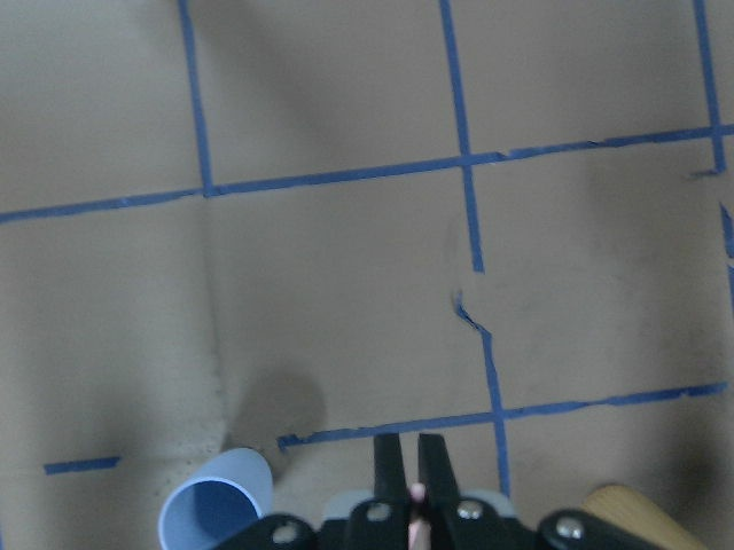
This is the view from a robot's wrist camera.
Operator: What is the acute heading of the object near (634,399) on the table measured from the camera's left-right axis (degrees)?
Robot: about 7°
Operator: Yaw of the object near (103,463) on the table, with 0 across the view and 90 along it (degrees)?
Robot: about 7°
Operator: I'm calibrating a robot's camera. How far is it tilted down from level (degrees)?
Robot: about 88°
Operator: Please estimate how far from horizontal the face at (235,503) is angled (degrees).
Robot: about 72°
